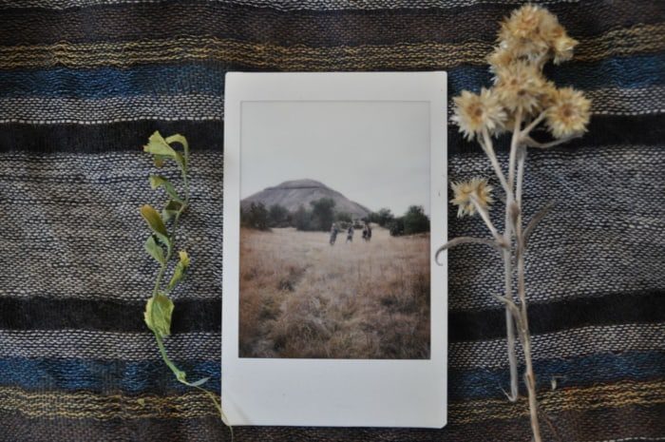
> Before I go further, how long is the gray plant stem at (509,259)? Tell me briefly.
Somewhere around 6.8cm.
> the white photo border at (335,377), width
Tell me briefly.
Close to 5.5cm.
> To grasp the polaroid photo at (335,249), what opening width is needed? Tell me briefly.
5.2cm wide.
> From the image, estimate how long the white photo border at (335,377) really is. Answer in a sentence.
I'd put the white photo border at (335,377) at 8.6cm.
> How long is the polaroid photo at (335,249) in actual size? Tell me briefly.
8.7cm, roughly.
